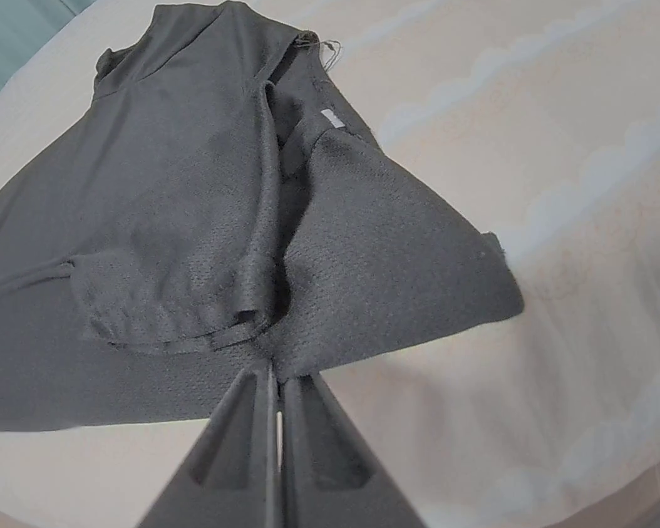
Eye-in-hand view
<question>how far is point column 267, row 174 from point column 140, row 145 in real life
Give it in inches.</question>
<answer>5.4</answer>
<question>Estimate the true distance between point column 299, row 62 and point column 300, row 78. Give it in inches.</question>
<answer>0.8</answer>
<question>Depth reading at point column 330, row 244 (inches)?</question>
<answer>4.7</answer>
<question>depth of point column 140, row 145
Give it in inches.</question>
<answer>7.9</answer>
<question>Estimate depth: point column 469, row 122. Give it in inches.</question>
<answer>5.4</answer>
<question>Does point column 267, row 174 appear closer to the camera than point column 299, row 62 in this picture?</question>
<answer>Yes.</answer>
<question>Is point column 143, row 346 nearer to the point the photo was taken from than point column 300, row 78?</question>
<answer>Yes.</answer>
<question>Estimate how far point column 330, row 244 lies from point column 143, row 346 in the physical scene. Give it in inches.</question>
<answer>4.0</answer>
